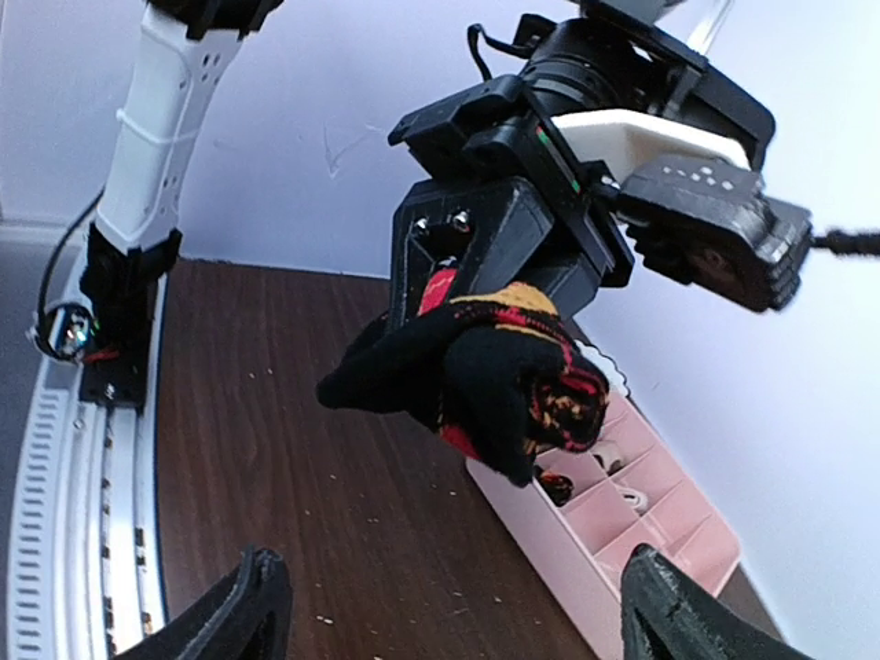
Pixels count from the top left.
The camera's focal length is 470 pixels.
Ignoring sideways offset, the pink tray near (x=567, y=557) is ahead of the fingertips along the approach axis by 8.1 in.
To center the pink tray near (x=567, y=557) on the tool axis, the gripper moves 4.3 in to the right and 10.3 in down.
